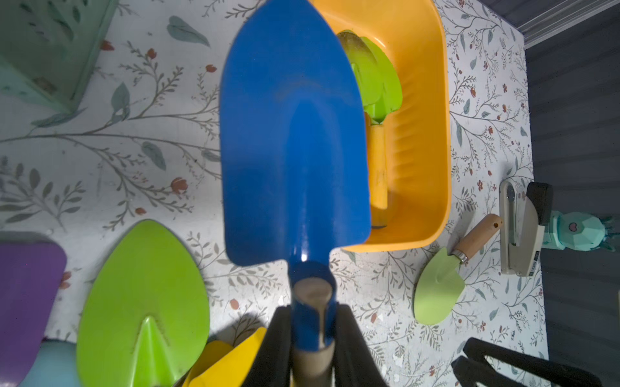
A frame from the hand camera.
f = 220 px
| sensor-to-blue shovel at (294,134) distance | 95mm |
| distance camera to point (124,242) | 151mm |
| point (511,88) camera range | 432mm |
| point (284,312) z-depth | 86mm |
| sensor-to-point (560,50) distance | 473mm |
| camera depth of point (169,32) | 174mm |
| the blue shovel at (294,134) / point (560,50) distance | 722mm |
